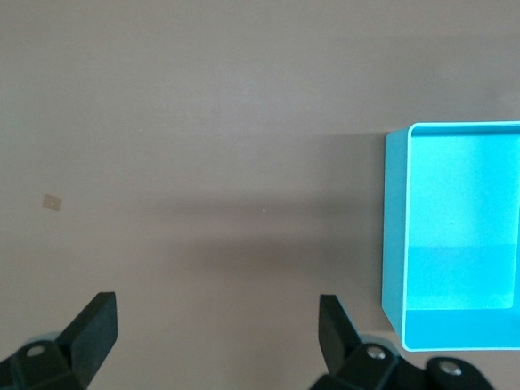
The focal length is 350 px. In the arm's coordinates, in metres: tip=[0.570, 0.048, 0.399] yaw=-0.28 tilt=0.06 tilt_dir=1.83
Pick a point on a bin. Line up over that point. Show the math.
Bin: pixel (393, 229)
Where the gripper would land: (242, 197)
Error right in the picture: about 0.229 m
Error up in the picture: about -0.044 m
Picture right, in the arm's axes = (cos(yaw), sin(yaw)) = (cos(-0.28), sin(-0.28)) = (0.961, -0.276)
Picture up, in the arm's axes = (-sin(yaw), cos(yaw)) = (0.276, 0.961)
Move = error right * picture right + error up * picture up = 0.229 * (0.961, -0.276) + (-0.044) * (0.276, 0.961) = (0.208, -0.105) m
Target = tip + move = (0.570, 0.048) + (0.208, -0.105) = (0.778, -0.057) m
Distance to move = sqrt(0.208^2 + (-0.105)^2) = 0.233 m
Lined up before the move (within 0.02 m)? 0.233 >= 0.02, so no
